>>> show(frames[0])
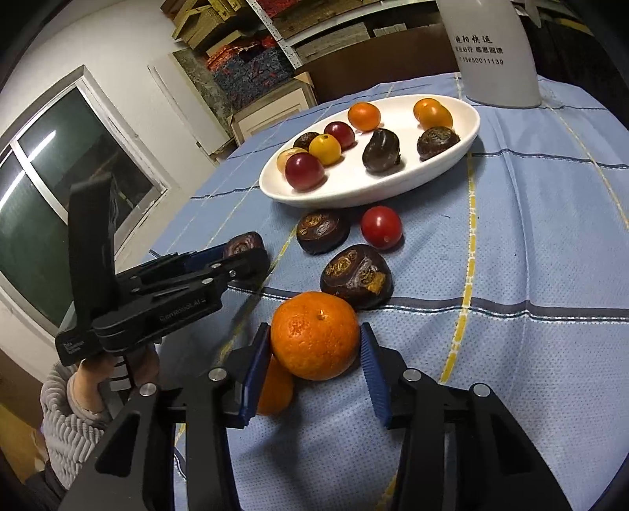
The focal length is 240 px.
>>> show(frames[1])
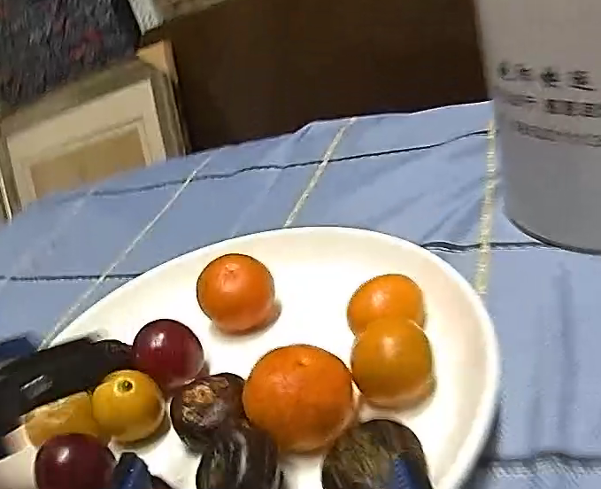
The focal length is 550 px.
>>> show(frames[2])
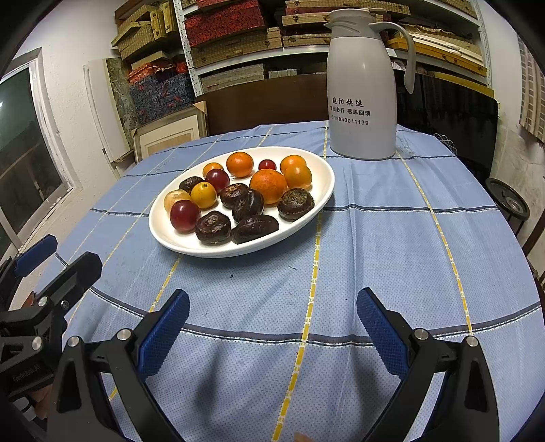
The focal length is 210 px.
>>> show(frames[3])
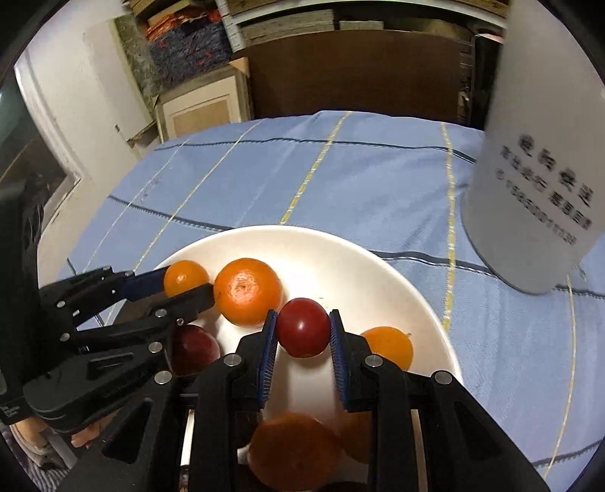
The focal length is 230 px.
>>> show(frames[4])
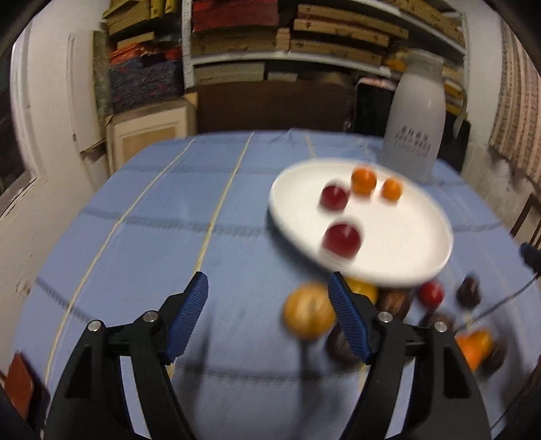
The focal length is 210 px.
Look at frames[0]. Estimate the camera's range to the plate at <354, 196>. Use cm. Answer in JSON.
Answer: {"result_cm": 16.1}
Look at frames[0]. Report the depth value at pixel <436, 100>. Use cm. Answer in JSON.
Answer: {"result_cm": 20.5}
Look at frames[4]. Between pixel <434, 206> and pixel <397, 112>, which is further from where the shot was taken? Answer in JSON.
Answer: {"result": "pixel <397, 112>"}
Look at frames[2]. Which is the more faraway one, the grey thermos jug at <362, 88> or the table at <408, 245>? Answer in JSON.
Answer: {"result": "grey thermos jug"}
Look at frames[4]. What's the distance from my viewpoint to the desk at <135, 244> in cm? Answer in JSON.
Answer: {"result_cm": 23.2}
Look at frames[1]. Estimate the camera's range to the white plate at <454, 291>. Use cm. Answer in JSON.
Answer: {"result_cm": 25.3}
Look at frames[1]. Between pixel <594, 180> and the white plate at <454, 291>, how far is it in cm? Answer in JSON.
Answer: {"result_cm": 11.4}
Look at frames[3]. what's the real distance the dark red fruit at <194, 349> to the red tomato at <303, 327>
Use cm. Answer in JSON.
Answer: {"result_cm": 7.0}
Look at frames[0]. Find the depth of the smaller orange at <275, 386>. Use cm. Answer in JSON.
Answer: {"result_cm": 11.0}
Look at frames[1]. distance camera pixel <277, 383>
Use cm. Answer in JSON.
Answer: {"result_cm": 21.4}
